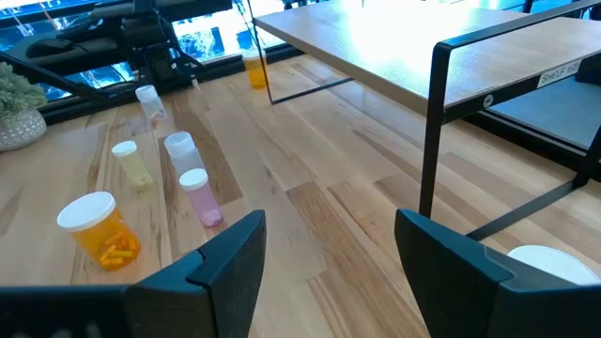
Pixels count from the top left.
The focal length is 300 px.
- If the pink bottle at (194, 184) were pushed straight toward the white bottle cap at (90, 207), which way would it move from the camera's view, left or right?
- Left
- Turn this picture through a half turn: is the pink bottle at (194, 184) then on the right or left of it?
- Right
